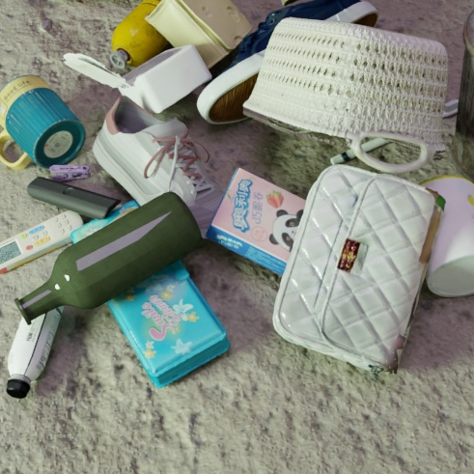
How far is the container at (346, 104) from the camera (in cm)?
100.5
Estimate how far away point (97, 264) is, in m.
0.913
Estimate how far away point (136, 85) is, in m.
1.097
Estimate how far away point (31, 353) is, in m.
0.933
